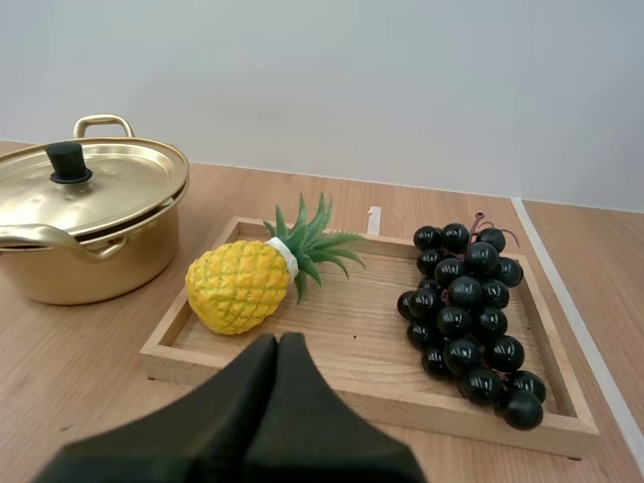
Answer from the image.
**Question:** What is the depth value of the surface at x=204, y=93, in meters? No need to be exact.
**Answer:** The camera is 0.45 m from the surface at x=204, y=93.

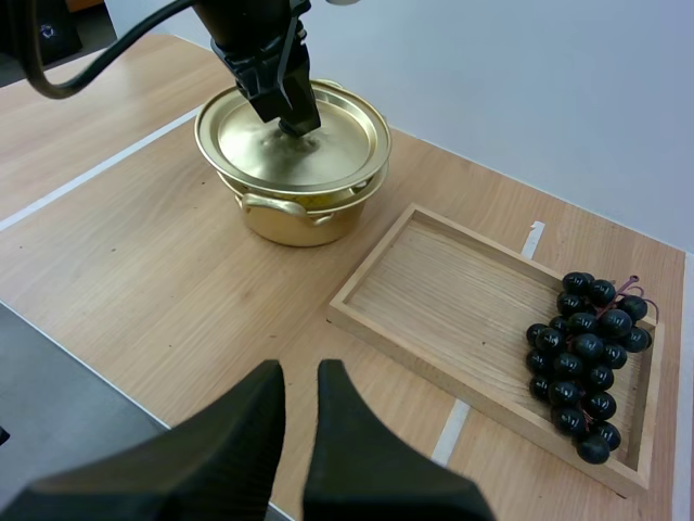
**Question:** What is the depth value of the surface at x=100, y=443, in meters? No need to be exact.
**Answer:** The camera is 1.01 m from the surface at x=100, y=443.

